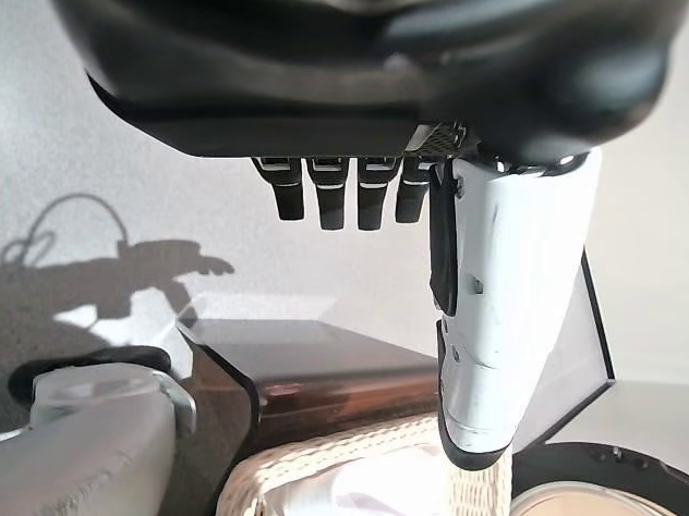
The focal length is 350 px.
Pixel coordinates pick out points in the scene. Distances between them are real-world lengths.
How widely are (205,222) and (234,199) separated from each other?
7.2 centimetres

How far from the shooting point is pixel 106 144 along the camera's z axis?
567 millimetres

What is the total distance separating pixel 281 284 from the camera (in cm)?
70.5

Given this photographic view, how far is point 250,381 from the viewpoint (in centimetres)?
30.2

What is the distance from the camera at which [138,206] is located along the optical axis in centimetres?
58.1

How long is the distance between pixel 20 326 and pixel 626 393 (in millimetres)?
1740

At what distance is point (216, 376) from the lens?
38.3 cm

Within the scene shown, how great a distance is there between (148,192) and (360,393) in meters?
0.482

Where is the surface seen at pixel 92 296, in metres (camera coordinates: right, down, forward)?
(-0.370, 0.057, 0.531)

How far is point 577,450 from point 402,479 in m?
0.418

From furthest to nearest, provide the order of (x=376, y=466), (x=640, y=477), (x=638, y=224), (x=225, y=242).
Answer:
1. (x=638, y=224)
2. (x=225, y=242)
3. (x=640, y=477)
4. (x=376, y=466)

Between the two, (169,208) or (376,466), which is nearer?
(376,466)

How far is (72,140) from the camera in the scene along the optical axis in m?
0.543

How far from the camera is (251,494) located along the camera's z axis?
0.225 metres

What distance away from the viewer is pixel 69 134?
54.3 cm

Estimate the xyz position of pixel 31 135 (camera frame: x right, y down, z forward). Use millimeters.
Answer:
(-452, -177, 517)

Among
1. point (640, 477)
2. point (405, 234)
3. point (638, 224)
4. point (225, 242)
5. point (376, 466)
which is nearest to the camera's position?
point (376, 466)

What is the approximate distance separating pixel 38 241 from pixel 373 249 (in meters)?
0.607

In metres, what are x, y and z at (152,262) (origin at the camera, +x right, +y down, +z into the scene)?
(-0.311, 0.008, 0.582)

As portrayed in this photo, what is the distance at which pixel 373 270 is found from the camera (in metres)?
0.842

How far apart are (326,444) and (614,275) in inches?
61.08

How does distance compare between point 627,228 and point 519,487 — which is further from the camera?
point 627,228

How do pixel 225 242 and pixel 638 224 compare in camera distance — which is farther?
pixel 638 224
